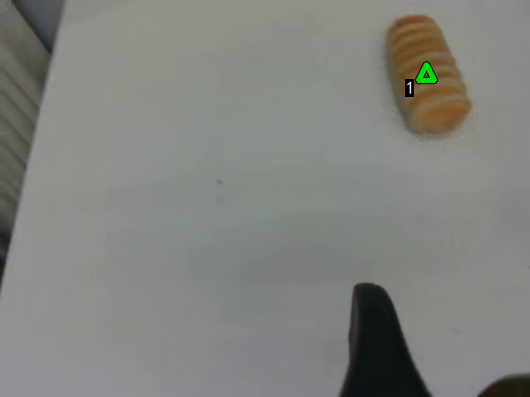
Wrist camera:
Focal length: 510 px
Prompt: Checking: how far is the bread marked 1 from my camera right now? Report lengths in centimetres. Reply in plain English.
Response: Its depth is about 51.5 cm.

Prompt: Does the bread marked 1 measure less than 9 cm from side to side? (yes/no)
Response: Yes

